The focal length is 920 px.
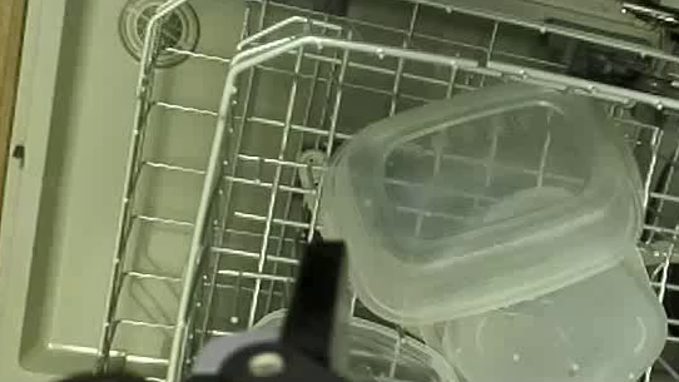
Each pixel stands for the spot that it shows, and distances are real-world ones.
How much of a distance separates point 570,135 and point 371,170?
0.140m

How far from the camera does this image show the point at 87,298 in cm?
103.3

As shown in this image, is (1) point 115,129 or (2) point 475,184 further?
(1) point 115,129

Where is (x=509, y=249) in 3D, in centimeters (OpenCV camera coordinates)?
(11.6, 4.0, 61.8)

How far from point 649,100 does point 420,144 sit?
0.537 ft

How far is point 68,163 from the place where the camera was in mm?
987

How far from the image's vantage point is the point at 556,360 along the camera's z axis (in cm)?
65.6

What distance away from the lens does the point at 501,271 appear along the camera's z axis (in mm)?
625

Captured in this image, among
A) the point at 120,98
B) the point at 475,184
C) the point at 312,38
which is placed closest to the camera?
the point at 312,38

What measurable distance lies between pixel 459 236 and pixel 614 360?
0.159m

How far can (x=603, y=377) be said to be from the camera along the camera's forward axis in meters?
0.660

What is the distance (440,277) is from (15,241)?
55.7cm

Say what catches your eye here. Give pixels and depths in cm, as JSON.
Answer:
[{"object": "top dishrack", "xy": [399, 55], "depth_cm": 50.4}]

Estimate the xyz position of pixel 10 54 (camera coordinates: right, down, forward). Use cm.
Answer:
(-41.3, -17.3, 121.2)

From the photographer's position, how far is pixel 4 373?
3.450 ft

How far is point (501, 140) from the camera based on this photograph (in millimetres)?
622

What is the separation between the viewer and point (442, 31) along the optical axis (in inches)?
32.49
